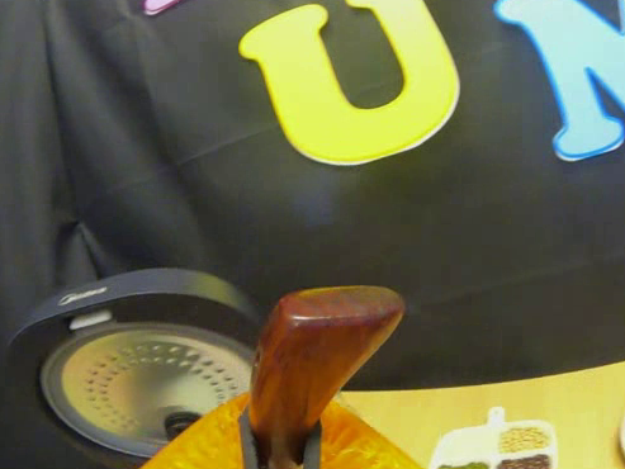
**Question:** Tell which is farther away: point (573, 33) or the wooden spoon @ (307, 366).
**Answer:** Point (573, 33) is farther.

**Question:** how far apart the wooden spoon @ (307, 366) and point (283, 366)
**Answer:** Somewhere around 0.5 cm.

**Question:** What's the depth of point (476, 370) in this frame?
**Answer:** The depth is 66.4 cm.

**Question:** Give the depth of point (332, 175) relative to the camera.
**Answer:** 66.9 cm.

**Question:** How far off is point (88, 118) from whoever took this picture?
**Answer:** That's 82.4 cm.

